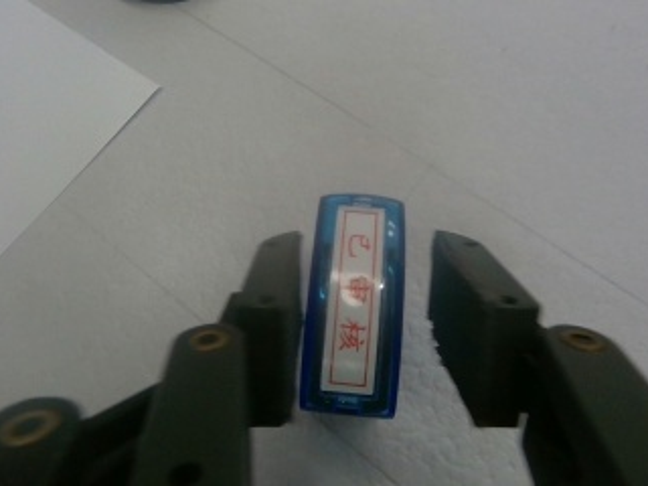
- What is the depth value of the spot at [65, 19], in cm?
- 18.5 cm
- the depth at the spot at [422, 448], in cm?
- 12.9 cm
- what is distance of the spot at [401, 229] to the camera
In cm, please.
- 9.4 cm
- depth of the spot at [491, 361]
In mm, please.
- 74 mm
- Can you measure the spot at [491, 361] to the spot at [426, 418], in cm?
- 6.7 cm
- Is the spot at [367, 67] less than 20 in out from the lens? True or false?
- true
